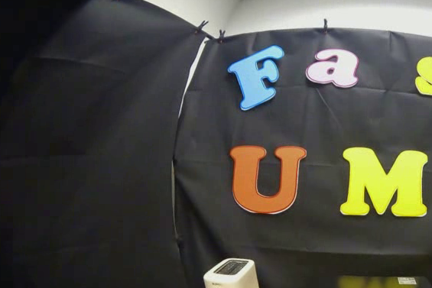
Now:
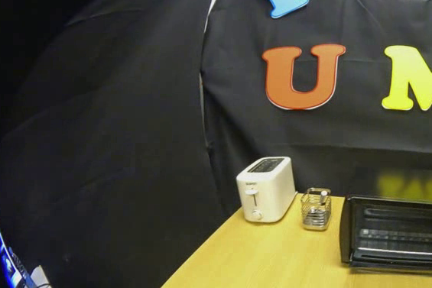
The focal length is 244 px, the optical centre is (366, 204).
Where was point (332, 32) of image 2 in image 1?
[295, 131]
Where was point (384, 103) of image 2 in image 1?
[343, 209]
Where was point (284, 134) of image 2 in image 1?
[249, 235]
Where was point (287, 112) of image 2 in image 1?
[252, 215]
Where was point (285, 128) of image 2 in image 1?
[250, 230]
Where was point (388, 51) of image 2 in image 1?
[346, 154]
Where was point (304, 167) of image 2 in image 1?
[268, 268]
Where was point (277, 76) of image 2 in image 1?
[244, 176]
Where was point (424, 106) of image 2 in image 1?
[380, 210]
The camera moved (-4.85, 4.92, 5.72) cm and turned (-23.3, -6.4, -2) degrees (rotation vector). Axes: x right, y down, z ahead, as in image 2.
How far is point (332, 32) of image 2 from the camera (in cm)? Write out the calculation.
Match in image 1: (295, 131)
Lens distortion: too large to triangulate
Estimated depth: about 64.6 cm
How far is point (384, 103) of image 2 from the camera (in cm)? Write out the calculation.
Match in image 1: (343, 209)
Lens distortion: too large to triangulate
Estimated depth: about 76.4 cm
